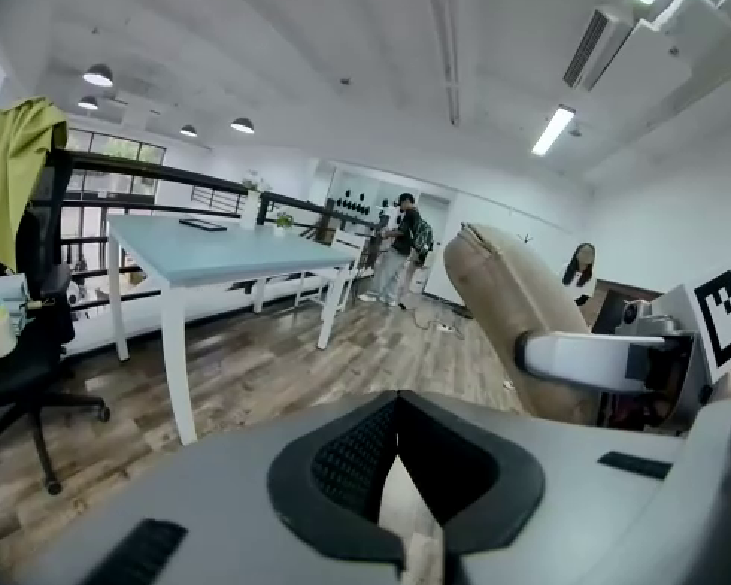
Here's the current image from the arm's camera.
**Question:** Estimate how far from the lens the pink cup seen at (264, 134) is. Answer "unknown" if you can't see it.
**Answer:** unknown

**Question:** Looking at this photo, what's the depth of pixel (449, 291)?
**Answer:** 13.3 feet.

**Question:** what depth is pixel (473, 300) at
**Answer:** 0.4 feet.

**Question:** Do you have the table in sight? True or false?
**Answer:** True.

